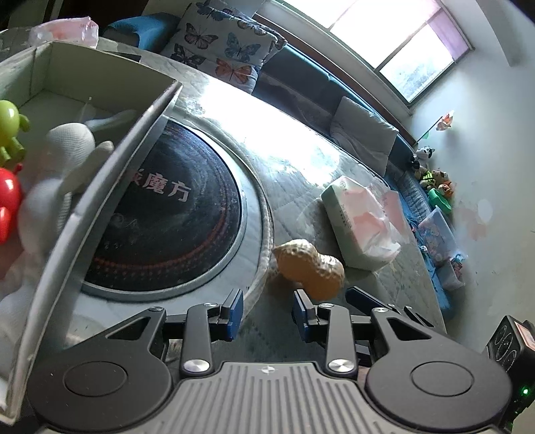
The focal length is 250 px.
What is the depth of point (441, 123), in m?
1.915
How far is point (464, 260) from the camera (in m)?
1.543
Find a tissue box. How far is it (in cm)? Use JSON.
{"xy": [361, 224], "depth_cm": 29.5}
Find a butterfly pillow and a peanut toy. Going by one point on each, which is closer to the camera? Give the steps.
Butterfly pillow: pixel (221, 50), depth ≈ 112.2 cm
Peanut toy: pixel (309, 267), depth ≈ 21.2 cm
Compare the depths: 21.2 < 112.2
Closer to the camera: peanut toy
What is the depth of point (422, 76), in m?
2.162
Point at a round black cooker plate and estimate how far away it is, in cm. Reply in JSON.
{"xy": [187, 214], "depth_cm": 21.8}
